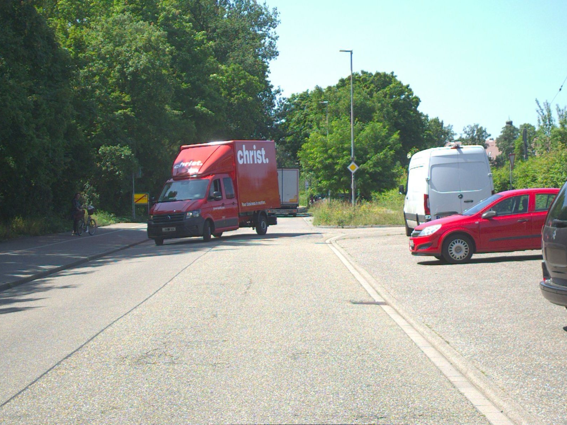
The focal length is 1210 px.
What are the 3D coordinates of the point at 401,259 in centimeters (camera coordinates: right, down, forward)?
(260, 102, 2677)

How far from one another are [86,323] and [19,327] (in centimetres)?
81

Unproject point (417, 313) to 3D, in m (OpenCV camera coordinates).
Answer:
(1.73, 1.29, 15.69)

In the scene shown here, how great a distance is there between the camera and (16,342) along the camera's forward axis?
13.2m

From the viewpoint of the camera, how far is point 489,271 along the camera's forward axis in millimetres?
22206

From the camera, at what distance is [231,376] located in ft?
33.8

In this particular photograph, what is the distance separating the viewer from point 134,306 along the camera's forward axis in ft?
55.5

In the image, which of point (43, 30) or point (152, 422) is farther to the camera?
point (43, 30)

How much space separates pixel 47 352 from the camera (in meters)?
12.2

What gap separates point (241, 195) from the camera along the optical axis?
41.7 meters

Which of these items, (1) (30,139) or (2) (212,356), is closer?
(2) (212,356)

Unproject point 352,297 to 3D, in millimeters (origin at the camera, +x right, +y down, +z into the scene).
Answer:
(1037, 1280, 18317)

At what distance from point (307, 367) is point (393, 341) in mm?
2216

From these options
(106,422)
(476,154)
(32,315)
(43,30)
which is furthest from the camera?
(43,30)

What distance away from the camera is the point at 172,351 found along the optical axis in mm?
11942

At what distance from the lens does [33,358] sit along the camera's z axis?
11.7 metres

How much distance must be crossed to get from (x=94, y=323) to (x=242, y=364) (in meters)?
4.14

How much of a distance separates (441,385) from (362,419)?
1.67 m

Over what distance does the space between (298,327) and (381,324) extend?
1.07m

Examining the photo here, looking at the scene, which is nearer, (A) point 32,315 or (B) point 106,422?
(B) point 106,422

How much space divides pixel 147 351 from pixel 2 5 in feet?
112

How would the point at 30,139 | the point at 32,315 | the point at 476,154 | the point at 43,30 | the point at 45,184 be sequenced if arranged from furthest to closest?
the point at 45,184 → the point at 43,30 → the point at 30,139 → the point at 476,154 → the point at 32,315

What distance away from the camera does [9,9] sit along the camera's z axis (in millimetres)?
44769
